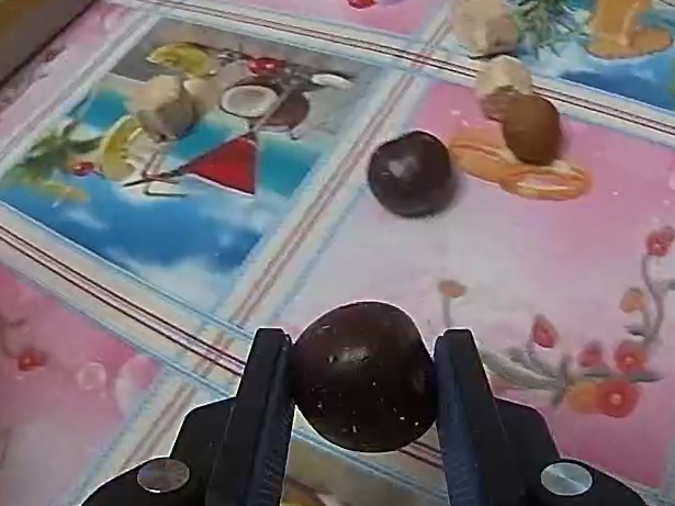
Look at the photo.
Measuring sideways from the brown kiwi, which edge of the frame, left or right, could a ruler reach only in the longest distance?
Left.

Excluding the object nearer the right edge of the view, which one remains, the brown kiwi or the dark purple ball?
The dark purple ball.

If a photographer sorted just the dark round fruit at column 363, row 375 and the brown kiwi into near and far layers, would the dark round fruit at column 363, row 375 go in the foreground or the background?
The foreground.

If a level laser beam moves upward across the image from its bottom, which of the dark purple ball or the dark round fruit at column 363, row 375 does it cross first?
The dark round fruit.

Consider two claims. First: the brown kiwi is farther from the lens than the dark round fruit at column 363, row 375. Second: the dark round fruit at column 363, row 375 is farther from the lens than the brown kiwi. Which one is correct, the first claim or the second claim?
The first claim.

